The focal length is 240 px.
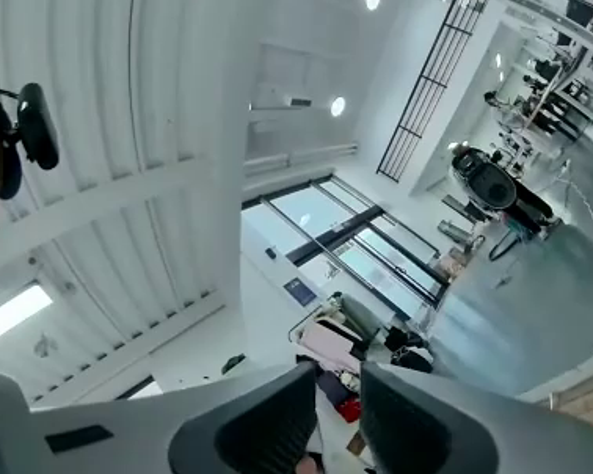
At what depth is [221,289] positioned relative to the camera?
3007mm

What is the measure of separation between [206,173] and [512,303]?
2.921m

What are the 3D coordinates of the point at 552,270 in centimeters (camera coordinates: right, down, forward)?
(198.2, 25.3, 118.2)

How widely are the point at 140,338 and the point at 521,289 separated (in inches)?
156.56

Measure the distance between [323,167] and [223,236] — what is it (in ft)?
14.534

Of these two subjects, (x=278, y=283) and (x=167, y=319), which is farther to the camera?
(x=278, y=283)

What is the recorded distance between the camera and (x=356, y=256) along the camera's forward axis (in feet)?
15.126

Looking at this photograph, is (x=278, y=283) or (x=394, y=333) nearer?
(x=394, y=333)

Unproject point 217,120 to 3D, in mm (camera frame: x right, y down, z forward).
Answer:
(-607, -863, 1665)

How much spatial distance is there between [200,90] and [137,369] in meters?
2.870

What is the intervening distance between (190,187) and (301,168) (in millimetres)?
4142

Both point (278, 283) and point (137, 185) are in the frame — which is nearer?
point (137, 185)

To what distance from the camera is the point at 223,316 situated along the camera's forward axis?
10.038 feet

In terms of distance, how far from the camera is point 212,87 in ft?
4.906

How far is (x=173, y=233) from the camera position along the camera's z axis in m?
2.047

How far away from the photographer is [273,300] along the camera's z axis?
136.32 inches

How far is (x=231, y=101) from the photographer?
1608 mm

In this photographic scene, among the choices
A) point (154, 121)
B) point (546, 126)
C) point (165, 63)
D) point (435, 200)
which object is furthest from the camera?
point (435, 200)

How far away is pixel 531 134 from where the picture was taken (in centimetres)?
245.3

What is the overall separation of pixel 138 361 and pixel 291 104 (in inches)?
188.57

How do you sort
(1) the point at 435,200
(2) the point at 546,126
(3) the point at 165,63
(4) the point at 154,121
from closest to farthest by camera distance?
(3) the point at 165,63
(4) the point at 154,121
(2) the point at 546,126
(1) the point at 435,200

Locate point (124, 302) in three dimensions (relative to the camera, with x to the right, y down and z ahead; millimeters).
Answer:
(-1662, 597, 2030)

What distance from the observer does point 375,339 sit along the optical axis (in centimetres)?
288.9
